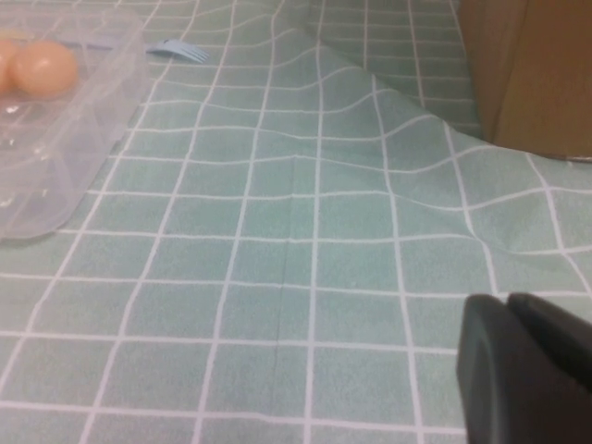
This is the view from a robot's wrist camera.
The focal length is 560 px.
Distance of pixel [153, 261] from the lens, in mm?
315

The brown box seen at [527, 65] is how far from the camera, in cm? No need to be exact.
34

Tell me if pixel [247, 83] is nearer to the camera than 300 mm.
no

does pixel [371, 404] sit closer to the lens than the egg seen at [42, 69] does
yes

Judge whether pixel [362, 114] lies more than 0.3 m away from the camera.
yes

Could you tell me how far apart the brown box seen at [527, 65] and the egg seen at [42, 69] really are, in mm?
338

